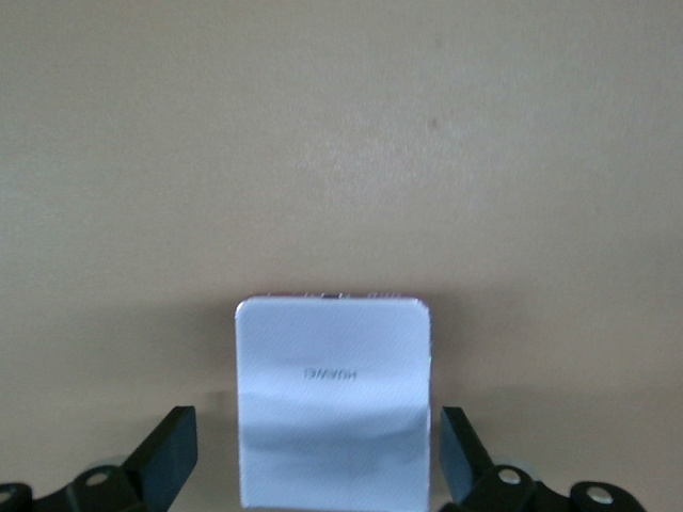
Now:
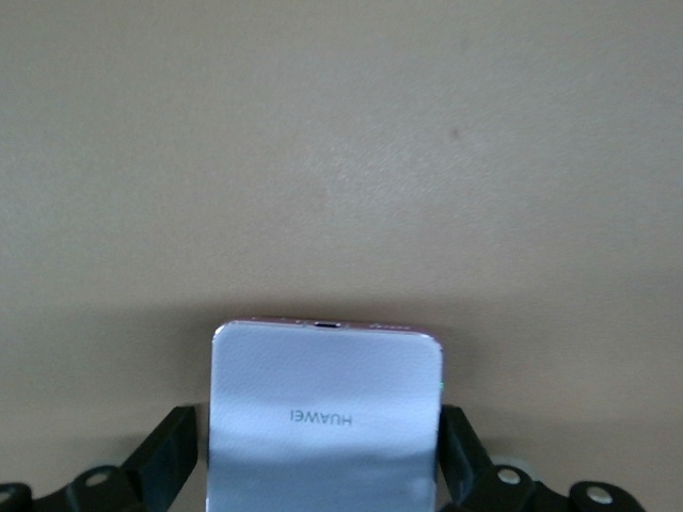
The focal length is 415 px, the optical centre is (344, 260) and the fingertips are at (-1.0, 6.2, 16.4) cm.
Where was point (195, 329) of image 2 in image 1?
[219, 307]
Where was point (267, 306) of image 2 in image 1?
[279, 284]
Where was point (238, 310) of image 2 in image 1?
[255, 289]
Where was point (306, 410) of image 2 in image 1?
[318, 368]
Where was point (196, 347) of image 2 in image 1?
[220, 324]
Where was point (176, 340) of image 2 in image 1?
[202, 320]
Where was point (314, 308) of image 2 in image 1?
[319, 285]
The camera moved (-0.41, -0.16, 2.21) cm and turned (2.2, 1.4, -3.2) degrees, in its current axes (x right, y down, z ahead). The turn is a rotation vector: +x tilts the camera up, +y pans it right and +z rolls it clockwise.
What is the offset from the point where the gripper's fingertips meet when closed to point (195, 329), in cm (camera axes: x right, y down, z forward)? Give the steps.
Match in image 1: (219, 307)
Lens distortion: small
With the camera's turn undone = (219, 307) rotated by (-2.2, -1.4, 3.2) degrees = (204, 316)
Shift in y = 316 - 329 = -13 px
Pixels from centre = 316 - 260 = 56 px
Depth = (focal length · move down - pixels from centre · move ahead) / shift = (415 · (-0.16) - 56 · 2.21) / (-13) = (-66.4 - 123.76) / (-13) = -190.16 / (-13) = 14.6 cm
Right of the camera = (x - centre x) · depth / focal length = (195 - 344) · 14.6 / 415 = -5.2 cm
Down from the camera = (y - centre y) · depth / focal length = (329 - 260) · 14.6 / 415 = 2.4 cm
From the fingertips = (right, down, depth) - fingertips = (-5.2, 2.4, 14.6) - (-1.0, 6.2, 16.4) = (-4.2, -3.8, -1.8) cm
Between the fingers? no
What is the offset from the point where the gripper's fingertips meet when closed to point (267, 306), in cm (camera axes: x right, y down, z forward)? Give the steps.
Match in image 1: (279, 284)
Lens distortion: small
With the camera's turn undone = (279, 284) rotated by (-2.2, -1.4, 3.2) degrees = (267, 296)
Shift in y = 296 - 306 = -10 px
Pixels from centre = 296 - 260 = 36 px
Depth = (focal length · move down - pixels from centre · move ahead) / shift = (415 · (-0.16) - 36 · 2.21) / (-10) = (-66.4 - 79.56) / (-10) = -145.96 / (-10) = 14.6 cm
Right of the camera = (x - centre x) · depth / focal length = (267 - 344) · 14.6 / 415 = -2.7 cm
Down from the camera = (y - centre y) · depth / focal length = (306 - 260) · 14.6 / 415 = 1.6 cm
From the fingertips = (right, down, depth) - fingertips = (-2.7, 1.6, 14.6) - (-1.0, 6.2, 16.4) = (-1.7, -4.6, -1.8) cm
Between the fingers? no
